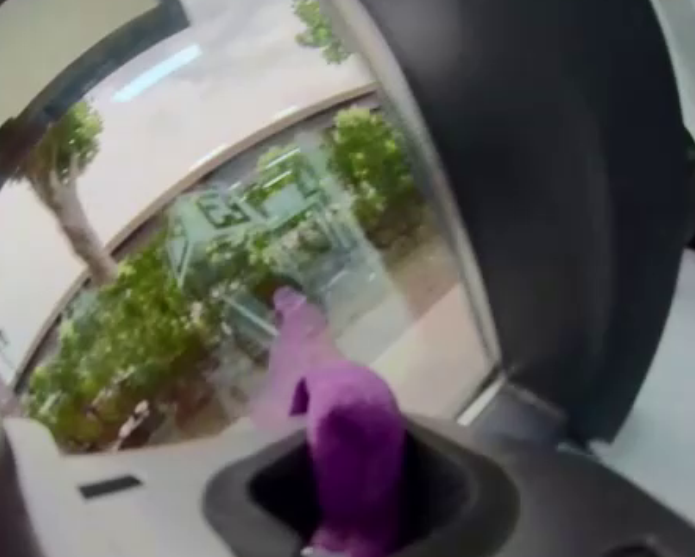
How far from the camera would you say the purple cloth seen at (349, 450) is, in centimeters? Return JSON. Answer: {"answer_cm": 6.9}
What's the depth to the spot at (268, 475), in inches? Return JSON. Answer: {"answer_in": 2.2}
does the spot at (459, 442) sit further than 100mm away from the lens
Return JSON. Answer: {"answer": false}
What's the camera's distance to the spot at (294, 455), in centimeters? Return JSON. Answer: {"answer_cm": 6.6}
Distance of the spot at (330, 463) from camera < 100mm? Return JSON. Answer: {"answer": true}
